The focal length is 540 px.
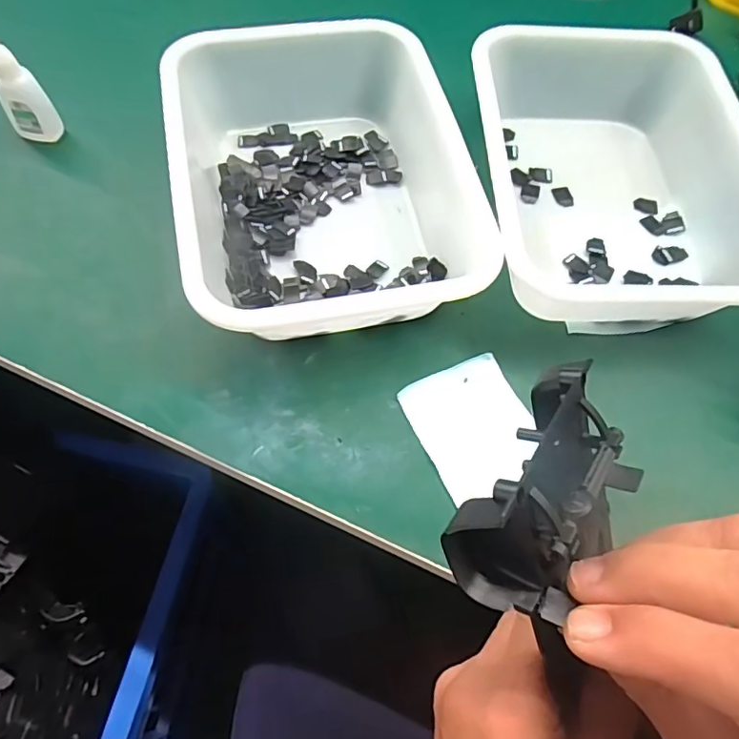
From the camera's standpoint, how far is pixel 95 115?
1.427 feet

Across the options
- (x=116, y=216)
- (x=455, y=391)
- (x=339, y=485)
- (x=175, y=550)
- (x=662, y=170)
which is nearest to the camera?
(x=339, y=485)

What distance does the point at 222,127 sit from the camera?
1.384 ft

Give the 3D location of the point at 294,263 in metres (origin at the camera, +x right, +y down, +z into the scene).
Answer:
(-0.053, -0.073, 0.378)

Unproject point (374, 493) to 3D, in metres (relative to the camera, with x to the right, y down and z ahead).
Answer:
(0.003, 0.073, 0.312)

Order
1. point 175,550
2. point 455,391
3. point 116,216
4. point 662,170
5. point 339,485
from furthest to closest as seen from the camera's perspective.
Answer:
point 175,550 > point 662,170 > point 116,216 > point 455,391 > point 339,485

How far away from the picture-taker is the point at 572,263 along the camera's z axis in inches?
15.54

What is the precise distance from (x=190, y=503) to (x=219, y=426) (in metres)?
0.316

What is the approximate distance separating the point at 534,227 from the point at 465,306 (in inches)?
3.65

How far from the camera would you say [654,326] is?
0.374 metres

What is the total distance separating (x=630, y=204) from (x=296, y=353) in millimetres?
288

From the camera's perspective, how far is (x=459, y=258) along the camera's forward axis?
35.6 centimetres

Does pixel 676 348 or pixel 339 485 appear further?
pixel 676 348

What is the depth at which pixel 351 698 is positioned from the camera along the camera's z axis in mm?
419

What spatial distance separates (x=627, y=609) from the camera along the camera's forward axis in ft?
0.470

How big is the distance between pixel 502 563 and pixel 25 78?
17.67 inches

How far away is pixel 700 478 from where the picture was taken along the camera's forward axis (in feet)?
1.086

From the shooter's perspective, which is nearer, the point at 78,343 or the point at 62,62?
the point at 78,343

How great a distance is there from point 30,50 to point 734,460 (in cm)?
62.5

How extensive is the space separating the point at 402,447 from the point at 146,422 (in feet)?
0.506

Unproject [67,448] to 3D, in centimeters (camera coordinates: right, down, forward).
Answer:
(-32.4, 8.5, 57.1)

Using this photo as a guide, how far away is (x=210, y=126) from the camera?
40.9 centimetres

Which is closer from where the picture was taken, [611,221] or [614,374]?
[614,374]
